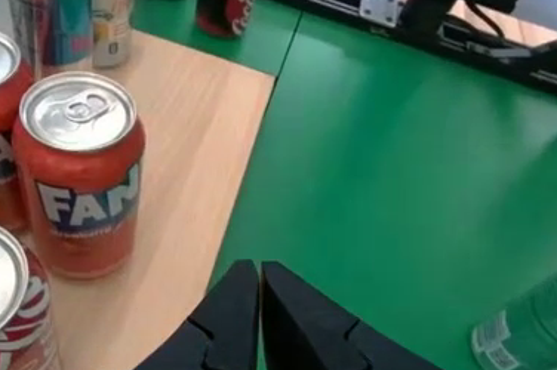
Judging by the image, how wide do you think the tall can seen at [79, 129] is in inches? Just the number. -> 2.3
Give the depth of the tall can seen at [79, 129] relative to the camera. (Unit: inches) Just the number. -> 8.8
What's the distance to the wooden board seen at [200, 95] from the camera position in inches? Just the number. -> 17.4
